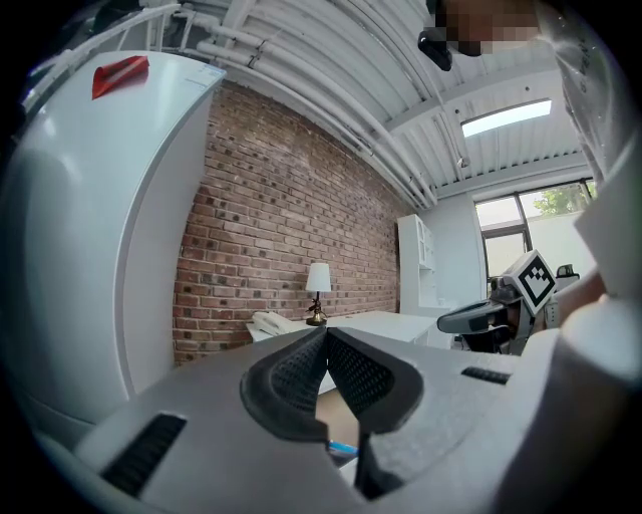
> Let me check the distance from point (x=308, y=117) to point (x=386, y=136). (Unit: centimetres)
81.1 centimetres
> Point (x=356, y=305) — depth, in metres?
1.297 metres
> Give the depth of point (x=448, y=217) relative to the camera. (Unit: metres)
2.298 metres
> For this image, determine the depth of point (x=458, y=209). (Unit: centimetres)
217.8 centimetres
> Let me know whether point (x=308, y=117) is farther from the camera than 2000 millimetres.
nope
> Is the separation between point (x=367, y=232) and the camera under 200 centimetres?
yep
